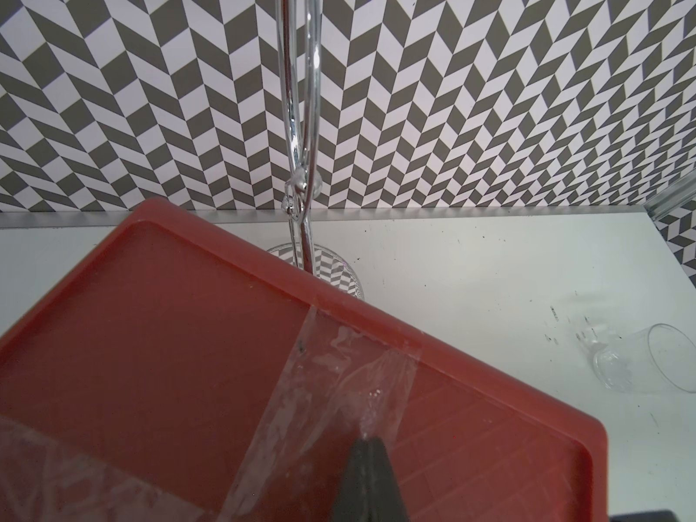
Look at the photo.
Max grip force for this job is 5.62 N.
> Which would the camera see as farther away: the spot at (179, 339) or the point at (214, 24)?
The point at (214, 24).
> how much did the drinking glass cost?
can't tell from the photo
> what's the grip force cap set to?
5.62 N
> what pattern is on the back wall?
chevron / zigzag
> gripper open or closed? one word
closed
